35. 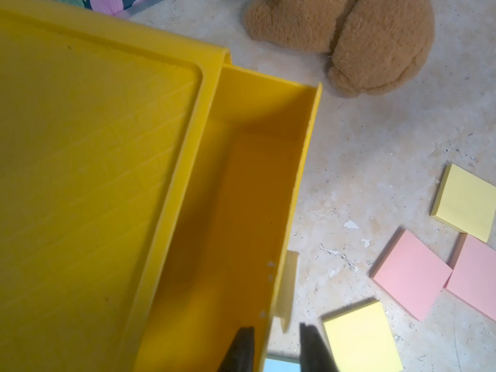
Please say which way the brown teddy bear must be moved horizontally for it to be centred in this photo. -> left
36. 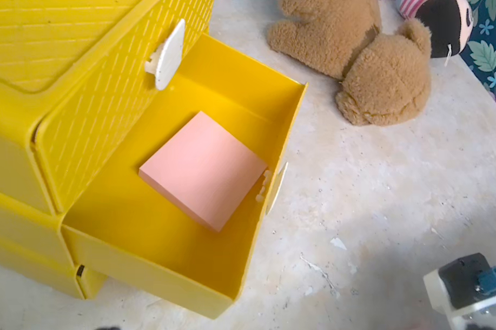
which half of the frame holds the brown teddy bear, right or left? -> right
